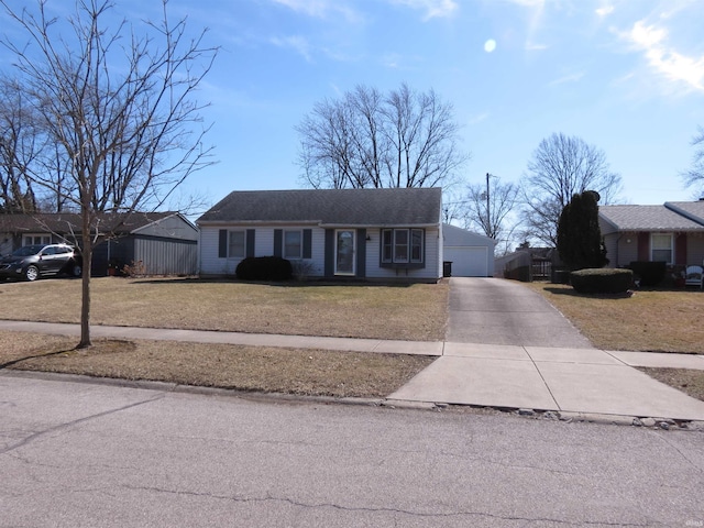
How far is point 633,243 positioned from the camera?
72.9 feet

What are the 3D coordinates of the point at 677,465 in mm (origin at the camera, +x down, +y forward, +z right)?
(1734, 4223, 2793)

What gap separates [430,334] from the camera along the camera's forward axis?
1038 cm

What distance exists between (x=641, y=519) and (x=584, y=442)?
60.6 inches

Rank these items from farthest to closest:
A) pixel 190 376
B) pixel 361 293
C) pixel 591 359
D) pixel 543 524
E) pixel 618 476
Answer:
pixel 361 293
pixel 591 359
pixel 190 376
pixel 618 476
pixel 543 524

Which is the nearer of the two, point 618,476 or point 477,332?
point 618,476

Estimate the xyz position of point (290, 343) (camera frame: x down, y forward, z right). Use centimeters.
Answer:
(153, 941, -117)

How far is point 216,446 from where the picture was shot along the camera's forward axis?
461cm

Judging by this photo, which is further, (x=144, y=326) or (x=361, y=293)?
(x=361, y=293)

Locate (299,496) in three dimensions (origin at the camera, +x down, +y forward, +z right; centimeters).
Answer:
(170, 360, -38)

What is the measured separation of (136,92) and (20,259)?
59.1 feet

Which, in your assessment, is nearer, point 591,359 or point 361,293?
point 591,359

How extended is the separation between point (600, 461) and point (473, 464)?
114 centimetres

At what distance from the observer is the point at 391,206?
23.0 meters

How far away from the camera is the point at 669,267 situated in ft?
69.9

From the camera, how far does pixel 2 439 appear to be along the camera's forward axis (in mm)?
4699

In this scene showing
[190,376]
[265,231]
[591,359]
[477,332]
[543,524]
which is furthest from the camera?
[265,231]

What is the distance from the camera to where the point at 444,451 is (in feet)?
14.8

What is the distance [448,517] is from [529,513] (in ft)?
1.89

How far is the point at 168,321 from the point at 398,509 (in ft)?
31.6

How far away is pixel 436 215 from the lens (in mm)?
21422

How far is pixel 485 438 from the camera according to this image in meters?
4.89

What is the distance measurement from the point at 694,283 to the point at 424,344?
16.3 meters
